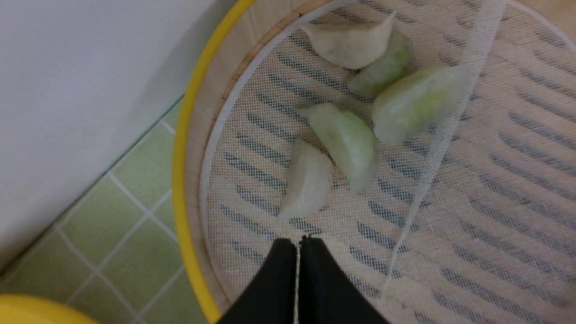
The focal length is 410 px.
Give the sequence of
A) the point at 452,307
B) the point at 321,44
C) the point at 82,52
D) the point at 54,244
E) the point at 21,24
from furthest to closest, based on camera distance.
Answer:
1. the point at 54,244
2. the point at 321,44
3. the point at 452,307
4. the point at 82,52
5. the point at 21,24

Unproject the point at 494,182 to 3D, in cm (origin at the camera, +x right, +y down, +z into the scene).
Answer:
(11.5, 0.8, 22.9)

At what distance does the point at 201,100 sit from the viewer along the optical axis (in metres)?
0.215

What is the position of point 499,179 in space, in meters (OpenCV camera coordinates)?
(0.118, 0.007, 0.229)

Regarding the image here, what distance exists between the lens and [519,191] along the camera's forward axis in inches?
8.97

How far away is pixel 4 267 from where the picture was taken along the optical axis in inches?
10.22

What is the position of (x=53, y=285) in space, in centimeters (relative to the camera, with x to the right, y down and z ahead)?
(-15.0, 7.5, 25.9)

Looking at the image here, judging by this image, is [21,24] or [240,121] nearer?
[21,24]

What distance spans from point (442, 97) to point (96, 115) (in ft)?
0.628

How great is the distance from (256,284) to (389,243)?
151mm

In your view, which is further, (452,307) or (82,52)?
(452,307)

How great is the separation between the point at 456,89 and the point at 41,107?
0.215m

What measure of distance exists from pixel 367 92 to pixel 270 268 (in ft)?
0.545

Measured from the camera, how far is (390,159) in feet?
0.761

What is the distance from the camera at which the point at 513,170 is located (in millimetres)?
230

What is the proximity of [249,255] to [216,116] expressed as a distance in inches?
3.13

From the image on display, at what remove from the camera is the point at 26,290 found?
0.849 feet

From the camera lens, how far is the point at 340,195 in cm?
23.2

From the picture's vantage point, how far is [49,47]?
6.37 inches

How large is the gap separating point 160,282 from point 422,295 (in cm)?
15.6

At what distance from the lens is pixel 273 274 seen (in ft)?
0.302

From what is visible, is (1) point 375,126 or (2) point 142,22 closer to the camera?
(2) point 142,22

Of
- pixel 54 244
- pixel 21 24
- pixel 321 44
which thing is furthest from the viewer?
pixel 54 244
